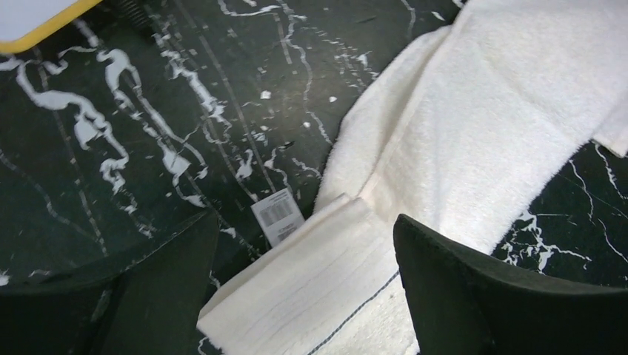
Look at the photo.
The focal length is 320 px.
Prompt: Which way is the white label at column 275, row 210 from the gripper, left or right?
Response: Left

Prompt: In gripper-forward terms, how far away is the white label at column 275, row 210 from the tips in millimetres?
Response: 55 mm

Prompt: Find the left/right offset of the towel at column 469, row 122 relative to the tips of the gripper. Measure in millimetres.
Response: Right 128 mm

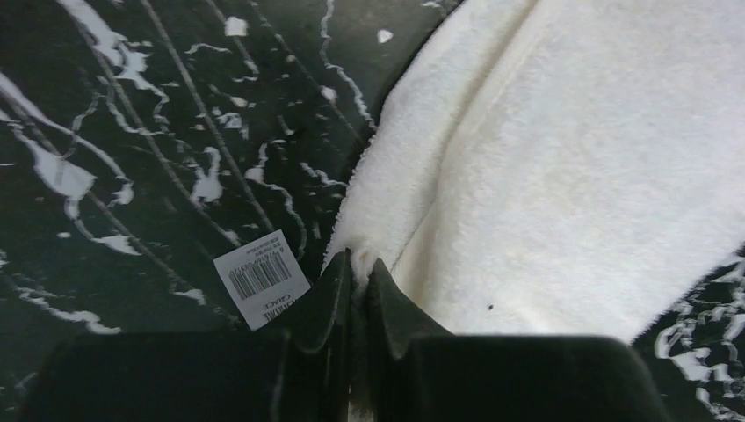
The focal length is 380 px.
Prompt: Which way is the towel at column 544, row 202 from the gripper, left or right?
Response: Right

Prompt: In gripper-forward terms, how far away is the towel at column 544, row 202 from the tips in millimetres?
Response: 21 mm

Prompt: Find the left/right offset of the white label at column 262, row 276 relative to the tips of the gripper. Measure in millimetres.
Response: Left 40 mm

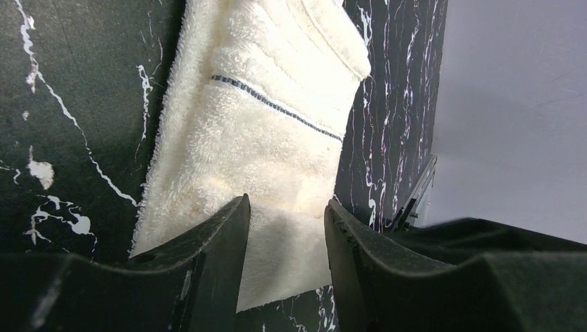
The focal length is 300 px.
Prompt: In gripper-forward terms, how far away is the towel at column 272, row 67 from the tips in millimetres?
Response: 52 mm

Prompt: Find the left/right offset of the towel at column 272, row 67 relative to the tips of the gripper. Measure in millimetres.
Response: Left 6 mm

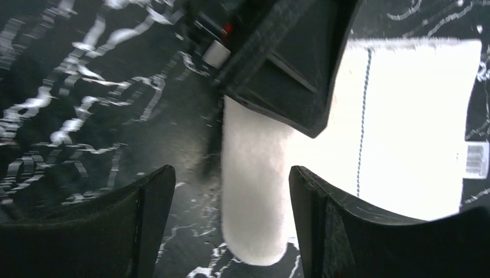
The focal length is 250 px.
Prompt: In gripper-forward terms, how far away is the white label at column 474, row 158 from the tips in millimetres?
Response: 38 mm

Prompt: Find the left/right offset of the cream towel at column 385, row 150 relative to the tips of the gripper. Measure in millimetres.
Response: Right 127 mm

